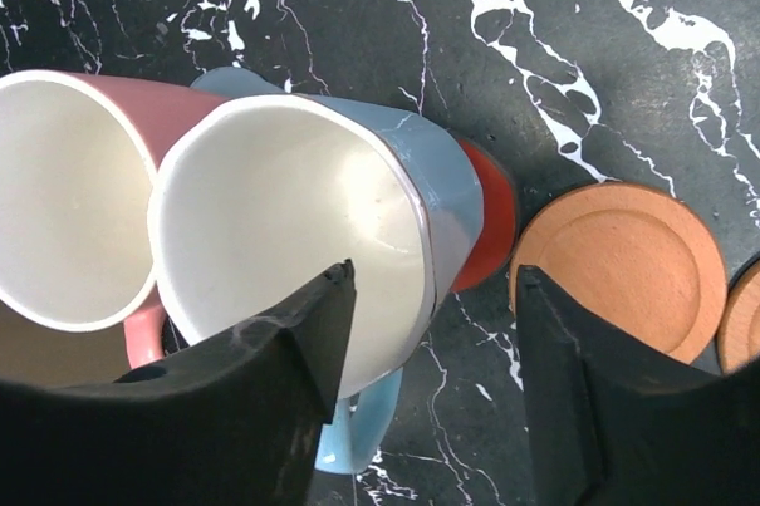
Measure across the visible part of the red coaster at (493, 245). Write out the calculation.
True size ≈ 5.6 cm
Edge pixels: (484, 278), (487, 154)
Size in the image = √((487 - 484)² + (278 - 154)²) = 124 px
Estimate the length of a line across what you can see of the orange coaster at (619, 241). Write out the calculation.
True size ≈ 8.5 cm
Edge pixels: (525, 230), (725, 293)
Size in the image = √((725 - 525)² + (293 - 230)²) = 210 px
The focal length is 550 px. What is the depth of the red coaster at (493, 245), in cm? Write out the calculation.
Depth = focal length · true size / size in the image = 550 · 5.6 / 124 = 24.8 cm
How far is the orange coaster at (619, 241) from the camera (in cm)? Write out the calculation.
Depth = focal length · true size / size in the image = 550 · 8.5 / 210 = 22.3 cm
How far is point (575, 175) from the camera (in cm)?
23.4
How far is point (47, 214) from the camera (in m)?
0.190
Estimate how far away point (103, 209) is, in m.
0.207
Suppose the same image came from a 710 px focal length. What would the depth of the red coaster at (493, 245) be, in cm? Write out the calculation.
Depth = focal length · true size / size in the image = 710 · 5.6 / 124 = 32.1 cm
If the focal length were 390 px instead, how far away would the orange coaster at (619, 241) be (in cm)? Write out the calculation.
Depth = focal length · true size / size in the image = 390 · 8.5 / 210 = 15.8 cm
